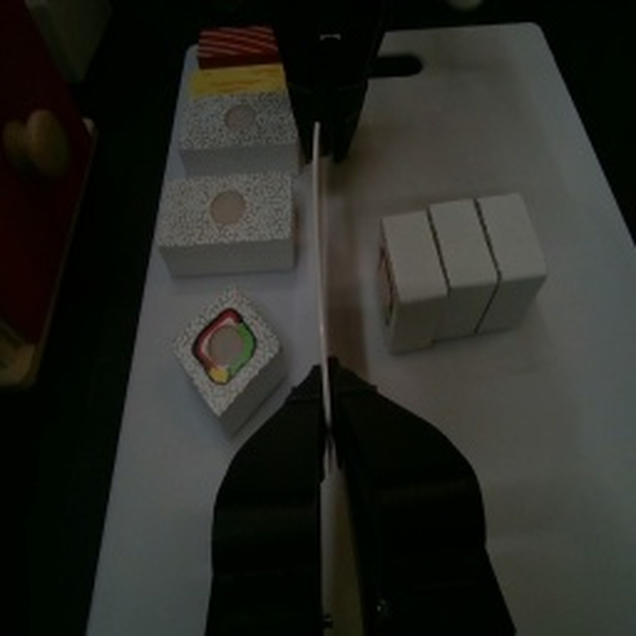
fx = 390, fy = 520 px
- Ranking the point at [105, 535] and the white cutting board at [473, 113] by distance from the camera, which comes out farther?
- The white cutting board at [473, 113]
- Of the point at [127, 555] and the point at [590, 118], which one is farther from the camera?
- The point at [590, 118]
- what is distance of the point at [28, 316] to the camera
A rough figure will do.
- 203 mm
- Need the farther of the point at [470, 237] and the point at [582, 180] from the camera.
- The point at [582, 180]
